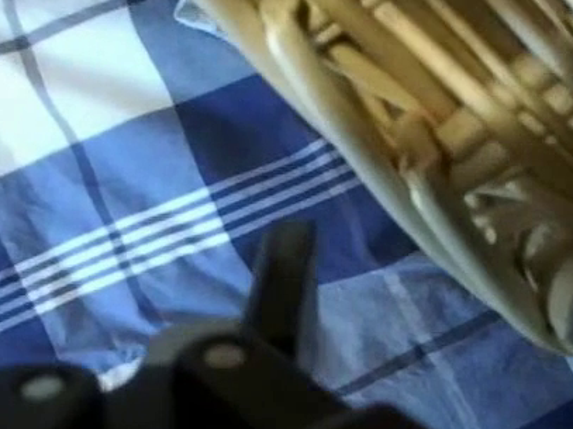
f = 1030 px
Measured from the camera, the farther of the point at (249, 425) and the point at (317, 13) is the point at (317, 13).
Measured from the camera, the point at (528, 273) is 0.196 m away.
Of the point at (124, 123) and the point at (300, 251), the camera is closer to the point at (300, 251).
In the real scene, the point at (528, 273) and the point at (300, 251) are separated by 0.064 m, point to point.
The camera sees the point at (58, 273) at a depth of 0.726 m.
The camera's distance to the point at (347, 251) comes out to 0.687 m.
